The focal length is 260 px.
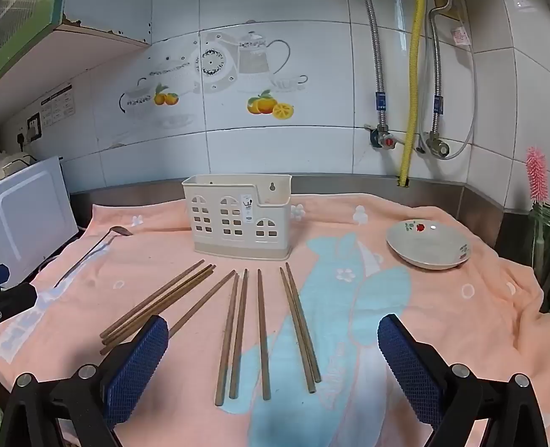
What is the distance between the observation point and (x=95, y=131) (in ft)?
1.83

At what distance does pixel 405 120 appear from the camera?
505 mm

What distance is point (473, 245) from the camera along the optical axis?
0.40m

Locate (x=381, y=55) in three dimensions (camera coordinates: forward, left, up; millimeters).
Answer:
(449, -234, 375)

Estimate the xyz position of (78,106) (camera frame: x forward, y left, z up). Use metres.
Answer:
(0.523, 0.553, 0.350)

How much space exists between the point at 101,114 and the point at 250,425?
74.8 cm

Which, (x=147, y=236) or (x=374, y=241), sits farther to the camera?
(x=147, y=236)

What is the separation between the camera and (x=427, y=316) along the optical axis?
30.9 centimetres

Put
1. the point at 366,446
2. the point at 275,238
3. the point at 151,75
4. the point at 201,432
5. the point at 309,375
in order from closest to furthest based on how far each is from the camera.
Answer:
the point at 366,446, the point at 201,432, the point at 309,375, the point at 275,238, the point at 151,75

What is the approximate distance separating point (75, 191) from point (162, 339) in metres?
0.82

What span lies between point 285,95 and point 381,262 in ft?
1.29

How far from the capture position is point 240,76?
19.64 inches

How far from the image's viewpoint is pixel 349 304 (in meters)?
0.36

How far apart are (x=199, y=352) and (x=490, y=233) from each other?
0.61 m

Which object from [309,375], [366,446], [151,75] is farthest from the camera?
[151,75]

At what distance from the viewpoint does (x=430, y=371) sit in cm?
6.1

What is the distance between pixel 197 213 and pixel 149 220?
221 mm

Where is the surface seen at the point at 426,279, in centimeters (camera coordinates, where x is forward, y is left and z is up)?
(38.6, -26.3, -9.1)

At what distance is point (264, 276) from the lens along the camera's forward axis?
431 mm

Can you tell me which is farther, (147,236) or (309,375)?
(147,236)

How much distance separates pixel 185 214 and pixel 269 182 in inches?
9.12

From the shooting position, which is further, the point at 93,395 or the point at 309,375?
the point at 309,375

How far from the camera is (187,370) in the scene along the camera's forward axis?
257 millimetres
